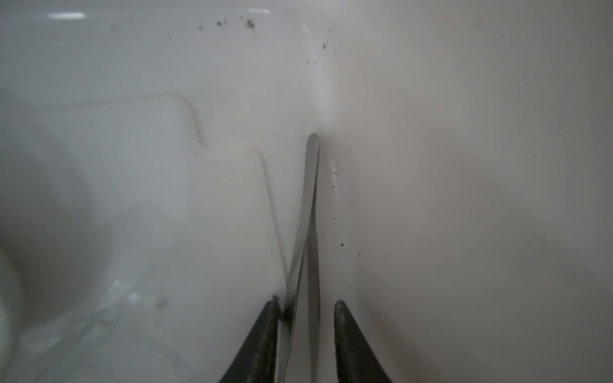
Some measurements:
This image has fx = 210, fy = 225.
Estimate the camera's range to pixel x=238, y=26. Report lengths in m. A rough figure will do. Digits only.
0.08
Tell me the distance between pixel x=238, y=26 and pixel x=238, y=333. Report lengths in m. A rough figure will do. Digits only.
0.11
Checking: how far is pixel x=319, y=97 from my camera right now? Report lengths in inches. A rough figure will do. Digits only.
3
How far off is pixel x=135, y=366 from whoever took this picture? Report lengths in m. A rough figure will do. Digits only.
0.08
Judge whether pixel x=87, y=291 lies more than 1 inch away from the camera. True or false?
true
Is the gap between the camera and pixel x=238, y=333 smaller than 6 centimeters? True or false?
false
